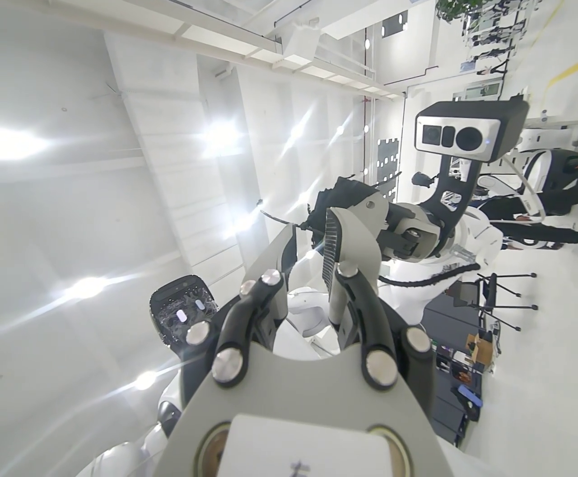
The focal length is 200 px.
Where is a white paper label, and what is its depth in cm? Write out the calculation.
Pixel: (262, 446)
Opposite edges: (226, 445), (388, 445)
Size in pixels = 388 - 226 = 162 px
Actual size ~ 3.9 cm
Distance = focal length * actual size / size in pixels = 200 * 3.9 / 162 = 4.8 cm
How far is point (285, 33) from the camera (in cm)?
244.7
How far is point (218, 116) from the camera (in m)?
2.963
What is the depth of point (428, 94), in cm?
553.1
